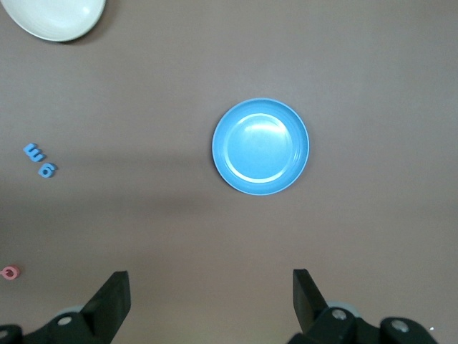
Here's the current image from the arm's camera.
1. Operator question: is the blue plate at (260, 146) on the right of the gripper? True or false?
true
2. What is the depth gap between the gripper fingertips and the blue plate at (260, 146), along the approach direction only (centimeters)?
about 43 centimeters
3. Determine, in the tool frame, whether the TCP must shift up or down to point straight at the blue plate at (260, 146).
up
